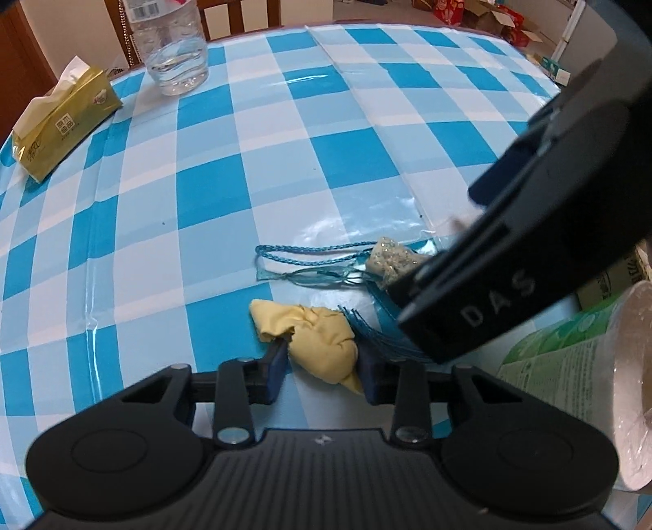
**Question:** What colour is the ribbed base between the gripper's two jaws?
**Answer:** The ribbed base is black.

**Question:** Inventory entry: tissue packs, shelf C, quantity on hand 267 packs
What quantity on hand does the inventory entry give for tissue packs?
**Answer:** 267 packs

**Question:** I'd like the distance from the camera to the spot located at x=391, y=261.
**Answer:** 16.8 centimeters

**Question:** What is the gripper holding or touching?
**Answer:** A bunched yellow piece of material

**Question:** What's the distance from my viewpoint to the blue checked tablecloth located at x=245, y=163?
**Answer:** 22.2 centimeters

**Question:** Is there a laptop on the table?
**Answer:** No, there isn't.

